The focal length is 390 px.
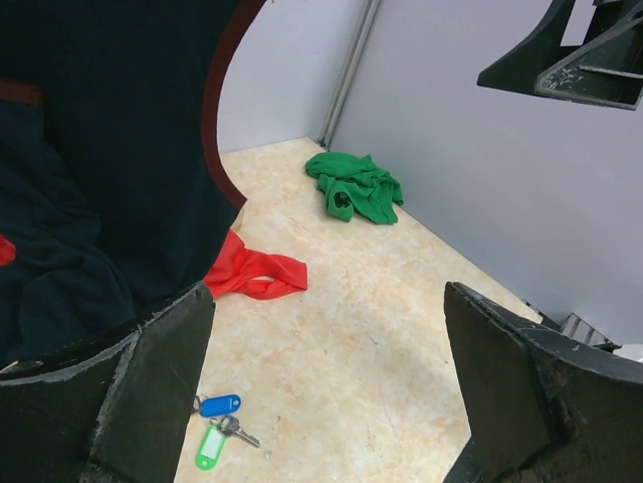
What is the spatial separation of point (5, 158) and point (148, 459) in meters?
0.405

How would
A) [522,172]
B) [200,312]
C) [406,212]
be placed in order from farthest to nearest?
1. [406,212]
2. [522,172]
3. [200,312]

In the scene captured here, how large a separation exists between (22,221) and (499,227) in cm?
83.1

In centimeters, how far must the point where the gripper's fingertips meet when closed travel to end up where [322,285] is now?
51.3

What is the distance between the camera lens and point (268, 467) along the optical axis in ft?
1.410

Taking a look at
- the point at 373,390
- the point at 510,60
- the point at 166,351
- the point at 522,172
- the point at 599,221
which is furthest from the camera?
the point at 522,172

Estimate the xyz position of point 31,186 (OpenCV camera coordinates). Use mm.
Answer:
(-301, -57, 396)

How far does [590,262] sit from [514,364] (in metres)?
0.822

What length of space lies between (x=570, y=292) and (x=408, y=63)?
60.2 cm

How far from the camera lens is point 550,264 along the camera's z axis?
81.4 cm

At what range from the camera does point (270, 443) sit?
17.68 inches

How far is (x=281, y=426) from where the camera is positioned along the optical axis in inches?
18.40

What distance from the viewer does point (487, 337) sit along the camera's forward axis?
0.351 ft

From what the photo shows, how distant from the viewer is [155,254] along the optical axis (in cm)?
45.5

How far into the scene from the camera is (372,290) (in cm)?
68.8

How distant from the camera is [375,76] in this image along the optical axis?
94.1cm

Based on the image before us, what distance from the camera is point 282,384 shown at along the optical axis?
506mm

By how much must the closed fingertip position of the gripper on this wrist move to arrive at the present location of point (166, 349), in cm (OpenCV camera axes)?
(-4.5, 1.0, -4.3)

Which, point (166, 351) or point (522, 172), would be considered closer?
point (166, 351)

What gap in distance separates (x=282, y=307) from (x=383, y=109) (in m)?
0.590

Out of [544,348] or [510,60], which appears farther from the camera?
[510,60]

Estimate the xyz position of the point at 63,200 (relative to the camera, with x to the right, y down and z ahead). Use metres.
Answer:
(-0.284, -0.045, 0.420)

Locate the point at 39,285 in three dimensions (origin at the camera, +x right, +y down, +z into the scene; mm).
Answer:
(-295, 44, 399)

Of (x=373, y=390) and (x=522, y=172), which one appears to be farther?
(x=522, y=172)

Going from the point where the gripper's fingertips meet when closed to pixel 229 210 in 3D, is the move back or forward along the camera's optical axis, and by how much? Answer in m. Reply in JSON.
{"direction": "forward", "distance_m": 0.312}

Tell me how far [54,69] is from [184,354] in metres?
0.361

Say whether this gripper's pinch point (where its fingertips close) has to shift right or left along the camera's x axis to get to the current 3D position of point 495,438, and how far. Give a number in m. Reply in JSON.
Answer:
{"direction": "right", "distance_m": 0.044}
